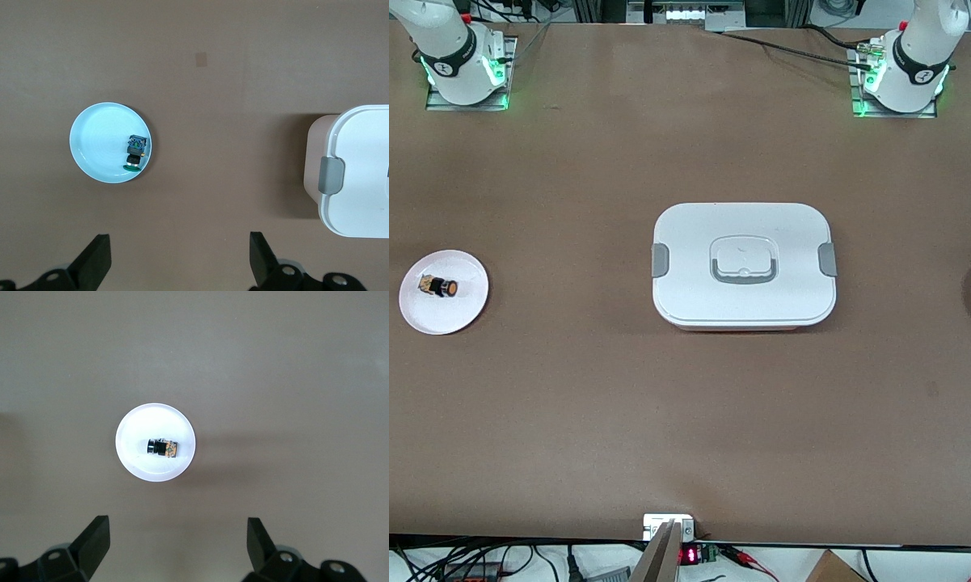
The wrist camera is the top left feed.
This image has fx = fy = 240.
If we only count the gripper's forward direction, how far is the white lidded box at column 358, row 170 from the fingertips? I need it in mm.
around 226 mm

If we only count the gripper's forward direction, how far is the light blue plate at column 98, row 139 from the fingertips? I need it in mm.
around 384 mm

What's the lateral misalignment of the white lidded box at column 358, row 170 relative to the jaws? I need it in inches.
right 11.0 in

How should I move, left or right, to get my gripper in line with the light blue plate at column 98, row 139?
left

